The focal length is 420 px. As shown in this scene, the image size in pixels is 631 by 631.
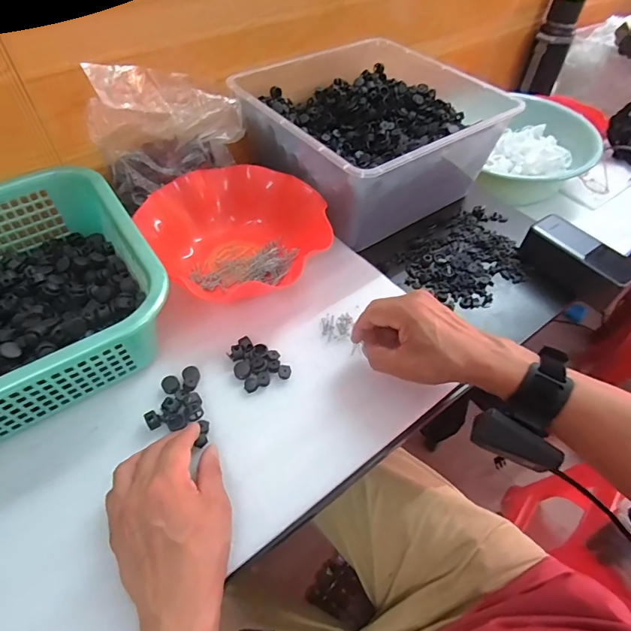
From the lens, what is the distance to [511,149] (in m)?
0.814

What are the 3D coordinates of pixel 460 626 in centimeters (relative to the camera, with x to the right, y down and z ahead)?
(13.1, 28.1, 37.9)

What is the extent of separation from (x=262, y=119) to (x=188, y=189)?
136 mm

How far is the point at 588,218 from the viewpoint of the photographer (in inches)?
32.11

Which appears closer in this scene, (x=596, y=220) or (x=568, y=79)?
(x=596, y=220)

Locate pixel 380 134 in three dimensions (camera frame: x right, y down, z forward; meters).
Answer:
(0.095, -0.263, 0.612)

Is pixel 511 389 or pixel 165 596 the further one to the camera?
pixel 511 389

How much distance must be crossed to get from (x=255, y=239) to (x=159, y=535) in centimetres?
37.5

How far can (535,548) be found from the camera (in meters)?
0.459

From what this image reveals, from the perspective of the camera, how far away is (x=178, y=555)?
0.288m

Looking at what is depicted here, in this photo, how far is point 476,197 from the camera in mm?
646

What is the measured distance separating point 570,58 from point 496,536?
1.110 metres

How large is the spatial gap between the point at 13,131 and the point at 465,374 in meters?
0.819

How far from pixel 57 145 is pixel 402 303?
46.6 centimetres

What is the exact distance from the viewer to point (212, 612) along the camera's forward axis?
282 millimetres

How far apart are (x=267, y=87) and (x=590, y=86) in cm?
83.4

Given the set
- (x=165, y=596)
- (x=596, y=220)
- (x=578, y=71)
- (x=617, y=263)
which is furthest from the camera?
(x=578, y=71)

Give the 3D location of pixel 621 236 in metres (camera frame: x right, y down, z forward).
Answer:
(0.565, -0.146, 0.774)

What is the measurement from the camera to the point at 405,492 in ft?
1.556

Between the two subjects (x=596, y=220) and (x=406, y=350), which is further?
(x=596, y=220)

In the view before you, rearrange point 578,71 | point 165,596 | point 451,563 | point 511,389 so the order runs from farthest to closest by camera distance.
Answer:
point 578,71 > point 451,563 > point 511,389 > point 165,596

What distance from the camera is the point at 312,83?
665 millimetres

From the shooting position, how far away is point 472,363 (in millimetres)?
365
